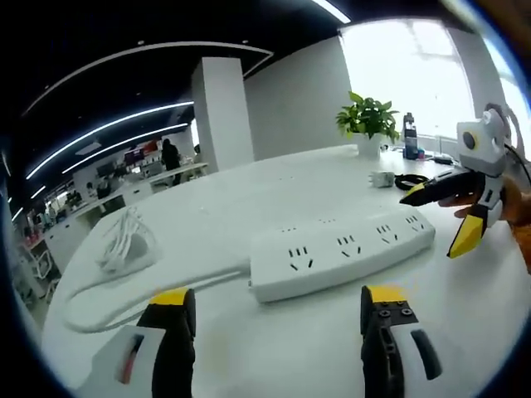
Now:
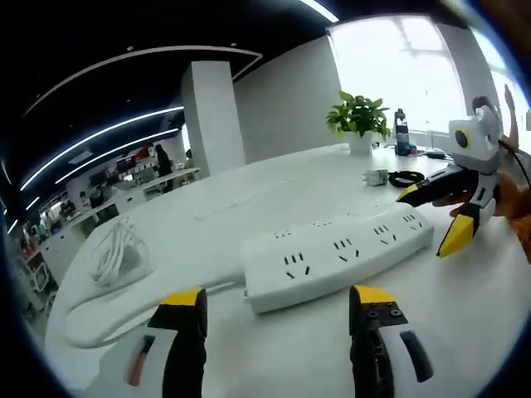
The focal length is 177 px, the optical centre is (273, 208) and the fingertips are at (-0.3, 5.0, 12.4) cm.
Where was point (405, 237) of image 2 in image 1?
[406, 237]
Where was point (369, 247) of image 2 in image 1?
[371, 245]
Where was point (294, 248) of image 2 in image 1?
[298, 242]
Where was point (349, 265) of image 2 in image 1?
[352, 260]
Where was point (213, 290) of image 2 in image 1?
[217, 280]
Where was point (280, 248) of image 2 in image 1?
[285, 241]
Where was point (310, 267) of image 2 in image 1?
[314, 260]
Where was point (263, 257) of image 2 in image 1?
[268, 250]
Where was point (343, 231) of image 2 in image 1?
[346, 229]
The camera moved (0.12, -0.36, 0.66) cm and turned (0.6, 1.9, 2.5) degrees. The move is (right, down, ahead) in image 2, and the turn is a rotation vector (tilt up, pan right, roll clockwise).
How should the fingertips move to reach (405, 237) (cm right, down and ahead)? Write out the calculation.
Match in image 1: (406, 237)
Lens distortion: too large to triangulate
Estimated depth ≈ 13.1 cm
Right of the camera ≈ 12.4 cm
Down from the camera ≈ 2.7 cm
Offset = (right, down, depth) - fingertips = (12.4, 2.7, 13.1) - (-0.3, 5.0, 12.4) = (12.7, -2.3, 0.7) cm
Between the fingers? no
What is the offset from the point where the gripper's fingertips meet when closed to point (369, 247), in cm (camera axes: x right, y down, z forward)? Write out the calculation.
Match in image 1: (371, 245)
Lens distortion: too large to triangulate
Estimated depth ≈ 13.4 cm
Right of the camera ≈ 8.3 cm
Down from the camera ≈ 3.3 cm
Offset = (right, down, depth) - fingertips = (8.3, 3.3, 13.4) - (-0.3, 5.0, 12.4) = (8.6, -1.7, 1.0) cm
Between the fingers? no
